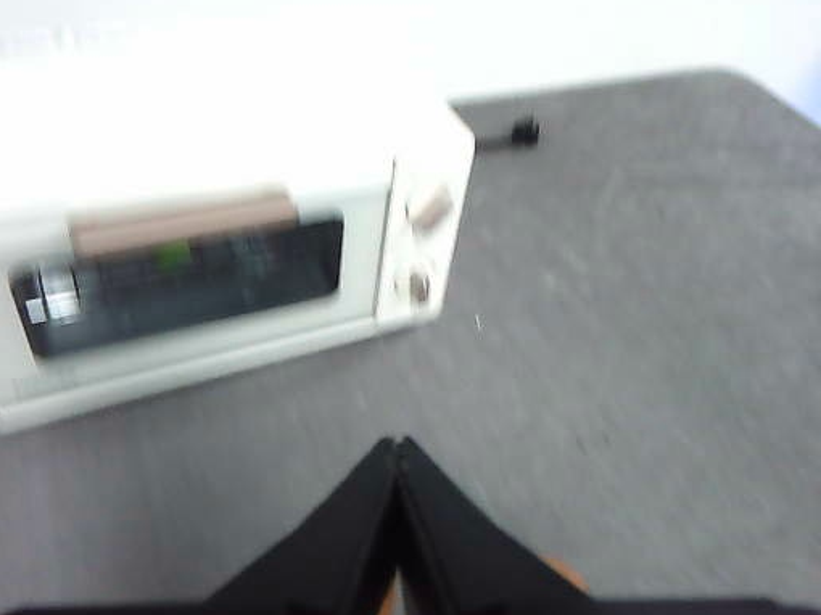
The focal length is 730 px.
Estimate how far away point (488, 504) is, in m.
0.553
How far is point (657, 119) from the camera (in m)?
1.001
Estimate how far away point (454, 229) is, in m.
0.576
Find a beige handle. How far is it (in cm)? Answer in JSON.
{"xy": [99, 237], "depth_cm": 42.5}
